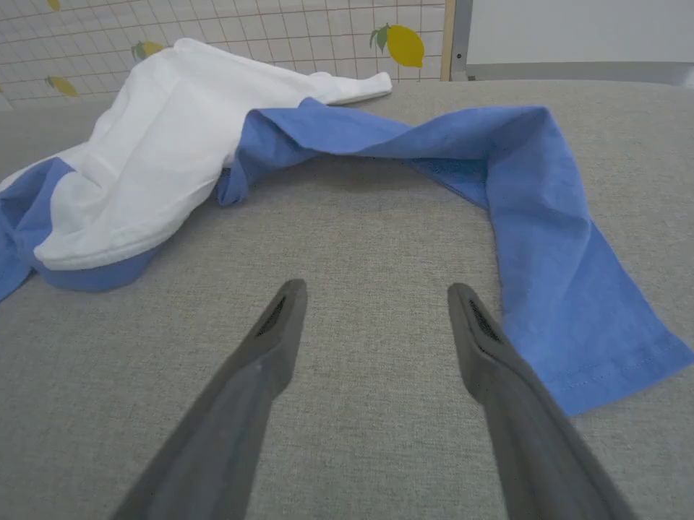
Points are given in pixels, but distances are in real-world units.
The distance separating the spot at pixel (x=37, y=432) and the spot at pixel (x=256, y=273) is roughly 142 mm.
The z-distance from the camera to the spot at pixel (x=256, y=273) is 225 mm.
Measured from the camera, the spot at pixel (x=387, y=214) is 241 mm away.
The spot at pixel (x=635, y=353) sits 174 mm from the camera.
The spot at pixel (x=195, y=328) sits 210 mm from the camera.
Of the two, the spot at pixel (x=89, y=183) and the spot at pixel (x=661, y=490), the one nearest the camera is the spot at pixel (x=661, y=490).
